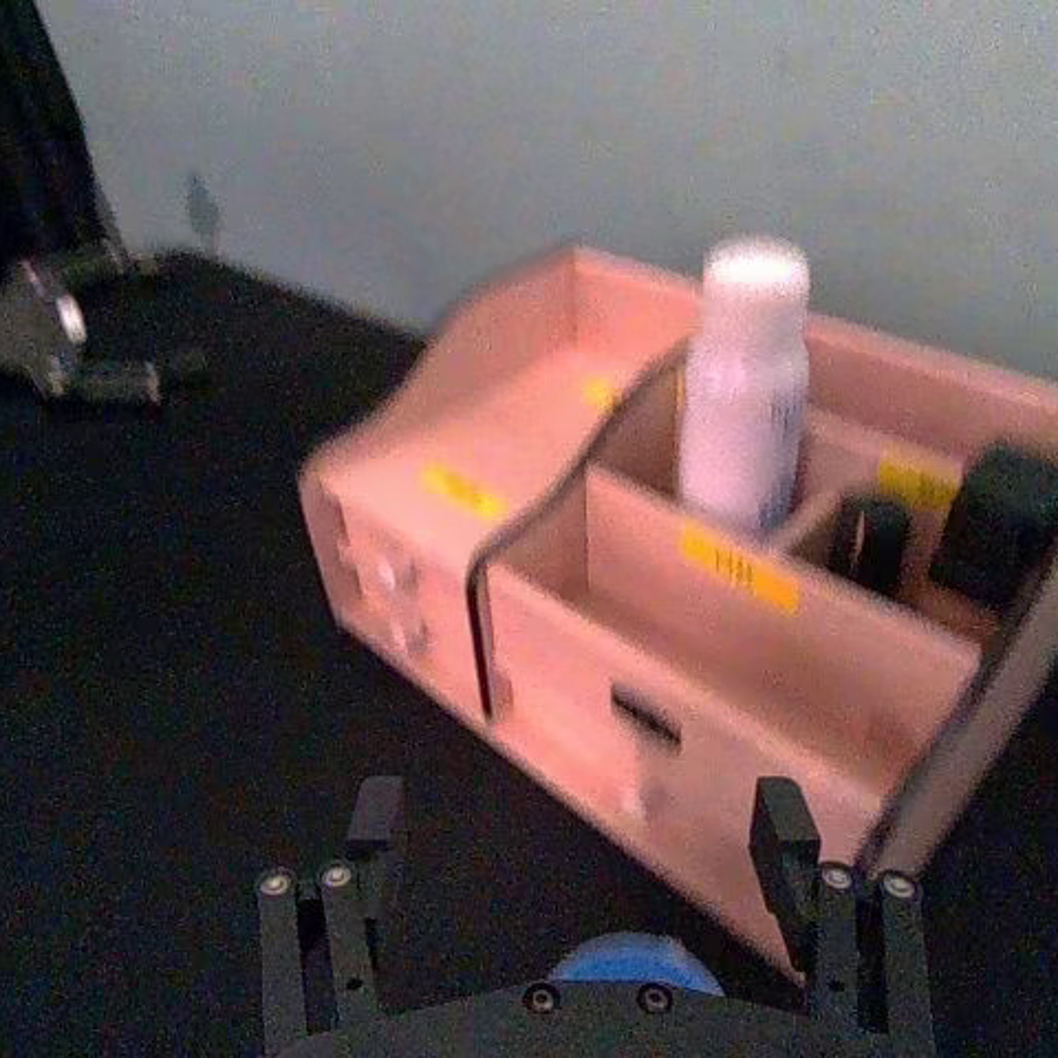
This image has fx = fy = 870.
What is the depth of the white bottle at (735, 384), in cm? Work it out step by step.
Real size ≈ 4.1 cm
Endpoints: (687, 380), (805, 390)
Size in the image = √((805 − 687)² + (390 − 380)²) = 118 px
Depth = focal length × real size ÷ size in the image = 870 × 4.1 ÷ 118 = 30.2 cm
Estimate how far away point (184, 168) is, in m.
0.83
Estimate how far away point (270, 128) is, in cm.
70.9
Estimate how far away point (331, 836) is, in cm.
34.2
